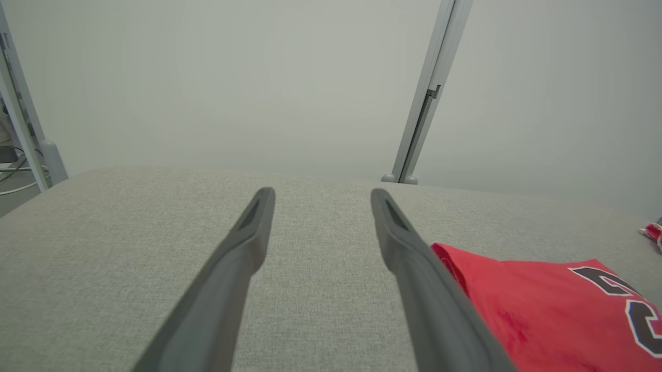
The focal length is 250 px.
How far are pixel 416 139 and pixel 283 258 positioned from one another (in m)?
0.579

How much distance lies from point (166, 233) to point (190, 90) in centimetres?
48.9

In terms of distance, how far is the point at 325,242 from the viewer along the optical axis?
27.9 centimetres

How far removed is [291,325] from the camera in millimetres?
195

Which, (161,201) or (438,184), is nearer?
(161,201)

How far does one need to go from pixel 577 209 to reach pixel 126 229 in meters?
0.707

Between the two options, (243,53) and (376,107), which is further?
(376,107)

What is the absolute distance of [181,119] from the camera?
2.164ft

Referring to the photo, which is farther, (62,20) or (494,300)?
(62,20)

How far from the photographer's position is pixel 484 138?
2.317 feet

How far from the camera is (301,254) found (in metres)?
0.260

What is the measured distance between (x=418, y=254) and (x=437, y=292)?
12 millimetres

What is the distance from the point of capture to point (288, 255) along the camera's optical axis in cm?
25.7

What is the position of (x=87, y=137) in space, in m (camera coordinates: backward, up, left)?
(-0.674, 0.115, 0.675)

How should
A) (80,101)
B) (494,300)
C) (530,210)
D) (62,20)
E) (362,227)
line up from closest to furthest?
1. (494,300)
2. (362,227)
3. (530,210)
4. (62,20)
5. (80,101)

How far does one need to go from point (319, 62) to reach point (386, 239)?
1.970ft

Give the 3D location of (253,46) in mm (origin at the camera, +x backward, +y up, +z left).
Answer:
(-581, 307, 178)

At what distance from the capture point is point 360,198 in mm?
374

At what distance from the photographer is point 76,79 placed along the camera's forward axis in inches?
23.69

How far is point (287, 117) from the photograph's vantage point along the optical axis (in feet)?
2.177

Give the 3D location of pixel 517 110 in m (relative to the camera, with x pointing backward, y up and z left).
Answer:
(-0.668, 0.185, -0.508)

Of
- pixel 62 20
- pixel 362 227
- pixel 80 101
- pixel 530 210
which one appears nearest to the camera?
pixel 362 227

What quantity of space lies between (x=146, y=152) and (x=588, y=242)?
0.976 m
